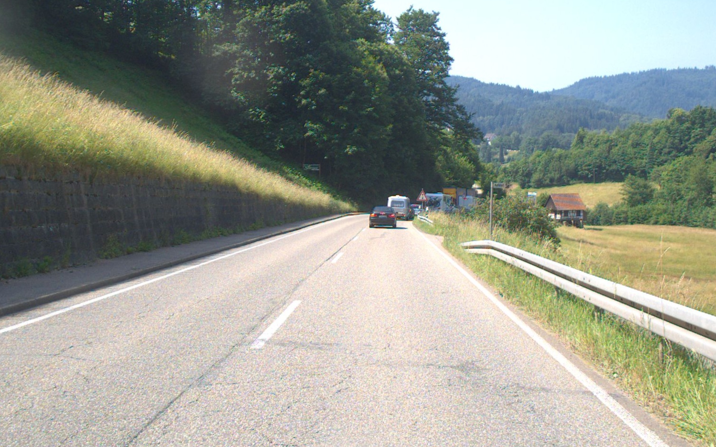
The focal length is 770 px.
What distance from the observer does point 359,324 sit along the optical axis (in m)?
9.95

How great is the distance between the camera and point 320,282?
1527cm

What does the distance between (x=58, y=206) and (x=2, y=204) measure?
2332 mm

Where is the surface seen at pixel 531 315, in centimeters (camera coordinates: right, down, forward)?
(246, 125, 1086)

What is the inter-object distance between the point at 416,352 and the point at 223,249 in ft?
54.6

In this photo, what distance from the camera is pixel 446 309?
1150 centimetres

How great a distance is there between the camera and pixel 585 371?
741 cm

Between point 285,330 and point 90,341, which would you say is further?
point 285,330

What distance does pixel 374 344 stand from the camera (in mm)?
8544

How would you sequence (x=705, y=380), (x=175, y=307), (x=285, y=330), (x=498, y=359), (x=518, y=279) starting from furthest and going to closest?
(x=518, y=279) → (x=175, y=307) → (x=285, y=330) → (x=498, y=359) → (x=705, y=380)

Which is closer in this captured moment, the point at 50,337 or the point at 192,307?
the point at 50,337

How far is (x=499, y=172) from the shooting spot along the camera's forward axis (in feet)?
76.1

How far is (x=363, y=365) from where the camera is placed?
7.47 m

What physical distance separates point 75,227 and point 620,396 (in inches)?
525

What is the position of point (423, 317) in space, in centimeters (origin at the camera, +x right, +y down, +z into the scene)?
(91, 124, 1067)

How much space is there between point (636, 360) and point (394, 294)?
663 cm

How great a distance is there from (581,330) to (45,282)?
9.43 metres

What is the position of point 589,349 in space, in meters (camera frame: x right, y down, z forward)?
(2.44, 1.27, 8.09)

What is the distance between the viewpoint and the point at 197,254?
21431 millimetres

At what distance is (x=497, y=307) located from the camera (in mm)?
11705

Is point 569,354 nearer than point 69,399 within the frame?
No

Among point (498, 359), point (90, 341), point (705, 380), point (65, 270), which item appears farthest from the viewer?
point (65, 270)

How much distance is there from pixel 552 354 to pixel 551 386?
1366 millimetres
